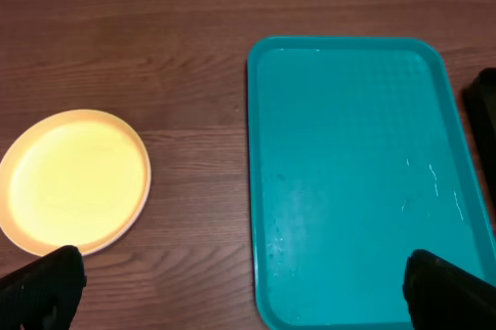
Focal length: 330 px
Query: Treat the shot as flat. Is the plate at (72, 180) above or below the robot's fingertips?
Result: above
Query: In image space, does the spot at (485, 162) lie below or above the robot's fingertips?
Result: above
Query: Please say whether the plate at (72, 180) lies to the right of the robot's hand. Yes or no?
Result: no
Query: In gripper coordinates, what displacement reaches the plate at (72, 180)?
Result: 21.8cm to the left, 15.1cm down, 28.6cm forward
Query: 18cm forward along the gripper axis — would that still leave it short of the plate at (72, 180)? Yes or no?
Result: yes
